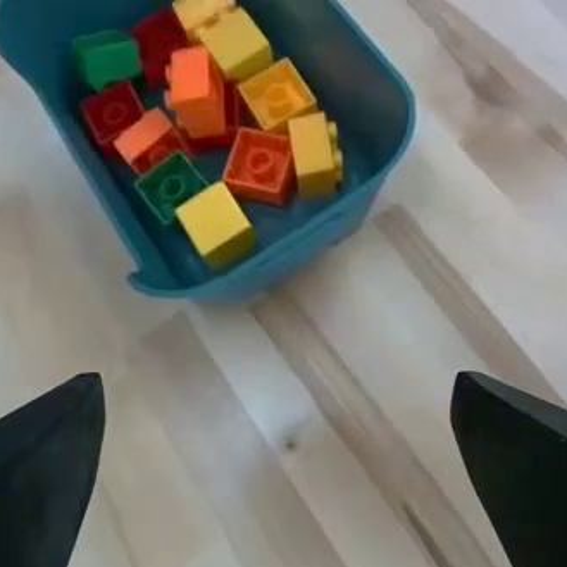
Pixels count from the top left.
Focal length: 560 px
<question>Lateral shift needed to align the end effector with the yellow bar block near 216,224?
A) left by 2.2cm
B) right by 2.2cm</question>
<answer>A</answer>
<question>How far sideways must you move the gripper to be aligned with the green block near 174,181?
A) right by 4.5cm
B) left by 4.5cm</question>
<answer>B</answer>
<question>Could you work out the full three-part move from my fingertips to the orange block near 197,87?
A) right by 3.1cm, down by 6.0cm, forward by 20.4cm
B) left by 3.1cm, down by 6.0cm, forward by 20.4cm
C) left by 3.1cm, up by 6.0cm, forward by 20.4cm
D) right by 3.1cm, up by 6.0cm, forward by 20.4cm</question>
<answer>C</answer>
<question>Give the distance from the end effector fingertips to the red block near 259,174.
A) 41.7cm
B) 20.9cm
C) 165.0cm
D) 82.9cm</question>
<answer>B</answer>
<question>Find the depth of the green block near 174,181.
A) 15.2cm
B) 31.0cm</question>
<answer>B</answer>
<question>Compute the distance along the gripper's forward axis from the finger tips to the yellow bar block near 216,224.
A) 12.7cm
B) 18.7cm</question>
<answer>B</answer>
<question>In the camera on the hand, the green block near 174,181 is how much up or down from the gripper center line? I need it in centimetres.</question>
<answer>up by 1.1cm</answer>
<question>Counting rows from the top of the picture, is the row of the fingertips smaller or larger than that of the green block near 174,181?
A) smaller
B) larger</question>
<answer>B</answer>
